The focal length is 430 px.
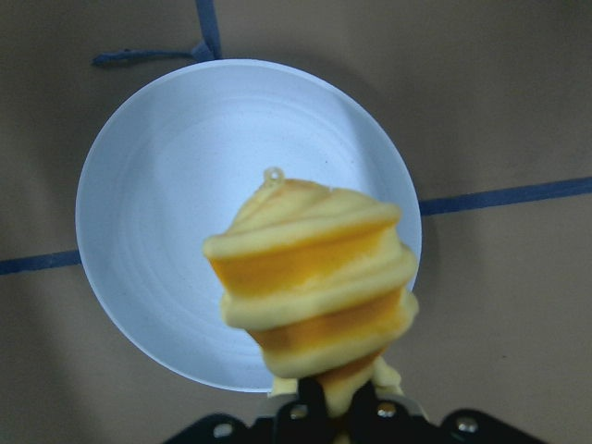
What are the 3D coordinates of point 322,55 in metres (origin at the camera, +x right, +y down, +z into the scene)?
(0.014, -0.094, 0.244)

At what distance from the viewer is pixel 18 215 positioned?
0.284 metres

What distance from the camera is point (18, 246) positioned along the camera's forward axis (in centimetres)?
29.0

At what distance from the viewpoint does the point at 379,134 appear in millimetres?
228

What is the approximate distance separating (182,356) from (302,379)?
0.169m

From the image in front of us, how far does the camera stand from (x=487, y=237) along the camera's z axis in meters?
0.264

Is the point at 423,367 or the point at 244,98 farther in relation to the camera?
the point at 423,367

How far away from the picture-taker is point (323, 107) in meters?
0.234

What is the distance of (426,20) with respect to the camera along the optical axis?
0.234 metres

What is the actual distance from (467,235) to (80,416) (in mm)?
309

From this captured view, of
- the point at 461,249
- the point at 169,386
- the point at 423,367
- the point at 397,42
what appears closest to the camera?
the point at 397,42

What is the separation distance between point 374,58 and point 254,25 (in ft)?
0.229

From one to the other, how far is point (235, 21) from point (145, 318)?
190mm

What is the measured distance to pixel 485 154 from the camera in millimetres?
251

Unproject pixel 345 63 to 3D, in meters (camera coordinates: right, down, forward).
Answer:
(0.027, -0.090, 0.244)

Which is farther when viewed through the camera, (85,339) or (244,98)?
(85,339)

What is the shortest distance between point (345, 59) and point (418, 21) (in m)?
0.044

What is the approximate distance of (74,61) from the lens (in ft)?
0.834

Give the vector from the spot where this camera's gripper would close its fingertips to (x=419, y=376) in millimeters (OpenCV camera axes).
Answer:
(71, 47, 133)

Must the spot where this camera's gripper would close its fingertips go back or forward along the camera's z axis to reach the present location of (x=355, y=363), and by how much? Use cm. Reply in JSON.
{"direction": "back", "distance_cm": 2.9}

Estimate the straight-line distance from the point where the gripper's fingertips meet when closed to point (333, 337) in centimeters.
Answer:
4.3

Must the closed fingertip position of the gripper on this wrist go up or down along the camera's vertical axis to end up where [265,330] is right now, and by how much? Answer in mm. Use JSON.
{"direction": "up", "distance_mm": 26}

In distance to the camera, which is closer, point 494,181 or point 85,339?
point 494,181

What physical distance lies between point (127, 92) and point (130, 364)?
7.41 inches

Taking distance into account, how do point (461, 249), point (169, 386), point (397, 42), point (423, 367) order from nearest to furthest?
point (397, 42), point (461, 249), point (423, 367), point (169, 386)

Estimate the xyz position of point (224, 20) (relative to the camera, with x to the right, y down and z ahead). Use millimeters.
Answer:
(-42, -114, 243)

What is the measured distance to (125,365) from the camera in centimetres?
30.9
